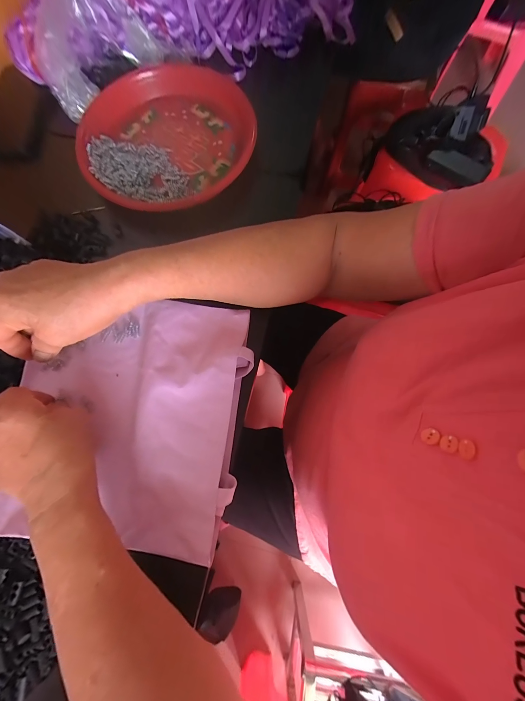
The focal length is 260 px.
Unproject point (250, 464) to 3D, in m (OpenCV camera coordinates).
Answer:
(-0.020, 0.192, 0.442)

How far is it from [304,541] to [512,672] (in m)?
0.30

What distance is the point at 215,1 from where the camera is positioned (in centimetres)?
38.0

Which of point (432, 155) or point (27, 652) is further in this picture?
point (432, 155)

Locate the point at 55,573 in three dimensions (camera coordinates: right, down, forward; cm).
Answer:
(-14.7, 15.9, 18.7)

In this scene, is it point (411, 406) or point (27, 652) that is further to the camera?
point (27, 652)

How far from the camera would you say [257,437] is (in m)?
0.50

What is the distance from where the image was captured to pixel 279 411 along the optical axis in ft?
3.37

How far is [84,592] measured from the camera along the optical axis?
180 mm

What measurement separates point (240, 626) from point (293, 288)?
111.7 centimetres

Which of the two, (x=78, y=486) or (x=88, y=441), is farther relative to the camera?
(x=88, y=441)

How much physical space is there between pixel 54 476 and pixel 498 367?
0.32 meters

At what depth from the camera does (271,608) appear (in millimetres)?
866

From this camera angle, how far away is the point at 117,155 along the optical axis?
35.6 centimetres

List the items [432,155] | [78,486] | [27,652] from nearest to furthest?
[78,486]
[27,652]
[432,155]

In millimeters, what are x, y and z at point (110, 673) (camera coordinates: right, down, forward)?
(-95, 201, 164)

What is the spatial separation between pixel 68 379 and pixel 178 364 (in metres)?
0.13

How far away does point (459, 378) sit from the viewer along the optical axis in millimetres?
181

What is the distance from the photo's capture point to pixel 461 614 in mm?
138

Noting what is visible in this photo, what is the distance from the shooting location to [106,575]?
0.19 m

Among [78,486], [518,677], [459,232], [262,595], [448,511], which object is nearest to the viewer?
[518,677]

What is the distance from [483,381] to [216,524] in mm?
248

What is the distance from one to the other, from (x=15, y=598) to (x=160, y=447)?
179 millimetres
